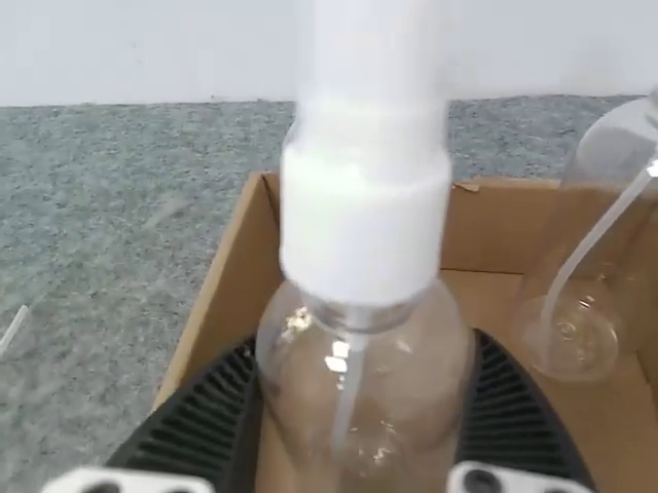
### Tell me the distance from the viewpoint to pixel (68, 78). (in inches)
12.3 inches

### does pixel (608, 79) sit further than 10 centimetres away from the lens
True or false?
true

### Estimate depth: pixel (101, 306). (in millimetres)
212 millimetres

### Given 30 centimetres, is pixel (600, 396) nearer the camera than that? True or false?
true

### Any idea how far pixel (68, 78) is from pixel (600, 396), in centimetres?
35.5 centimetres

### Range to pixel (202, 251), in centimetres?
23.2 centimetres

